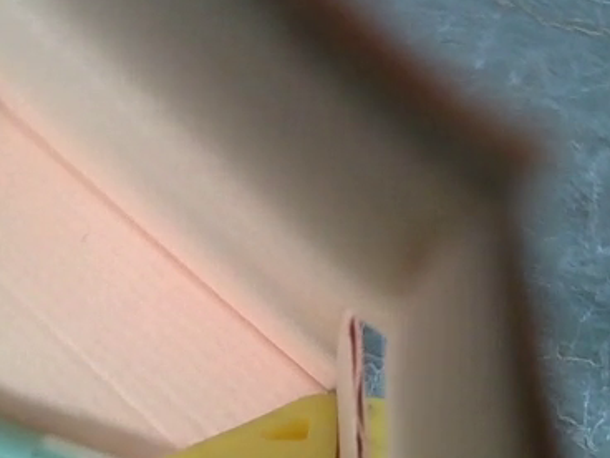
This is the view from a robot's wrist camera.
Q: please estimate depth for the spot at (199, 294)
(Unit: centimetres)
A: Looks like 18.6 centimetres.
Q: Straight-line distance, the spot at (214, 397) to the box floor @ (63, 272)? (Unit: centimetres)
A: ~5.5 centimetres
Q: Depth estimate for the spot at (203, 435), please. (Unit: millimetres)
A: 179 millimetres, roughly.
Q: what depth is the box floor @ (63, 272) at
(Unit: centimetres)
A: About 18.9 centimetres from the camera.
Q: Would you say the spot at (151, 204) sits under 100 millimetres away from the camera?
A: no
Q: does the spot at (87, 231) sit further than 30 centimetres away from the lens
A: no
